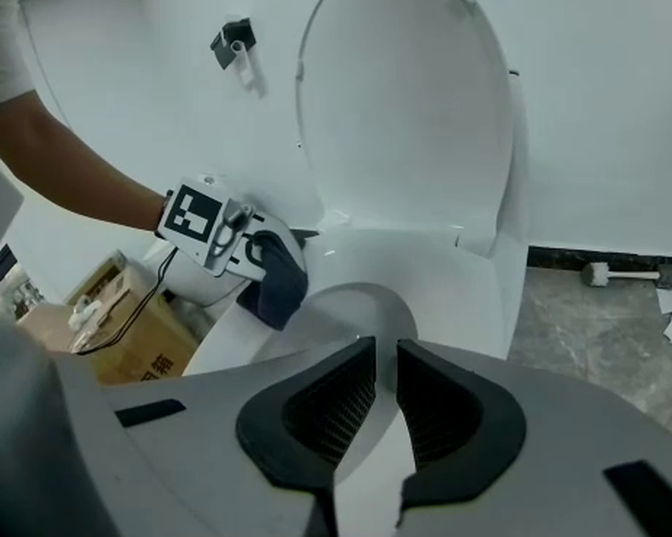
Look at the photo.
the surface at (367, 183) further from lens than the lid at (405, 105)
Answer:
yes
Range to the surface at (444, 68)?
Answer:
The camera is 17 cm from the surface at (444, 68).
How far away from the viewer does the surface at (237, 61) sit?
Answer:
Depth: 62 cm.
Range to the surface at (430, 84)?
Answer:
I'd say 19 cm.
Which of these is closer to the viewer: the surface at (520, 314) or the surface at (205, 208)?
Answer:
Closer: the surface at (205, 208)
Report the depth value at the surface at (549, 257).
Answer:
Depth: 49 cm.
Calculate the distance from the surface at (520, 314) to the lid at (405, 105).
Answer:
My estimate is 62 cm.
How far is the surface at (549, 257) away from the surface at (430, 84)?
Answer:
Roughly 67 cm in a straight line.
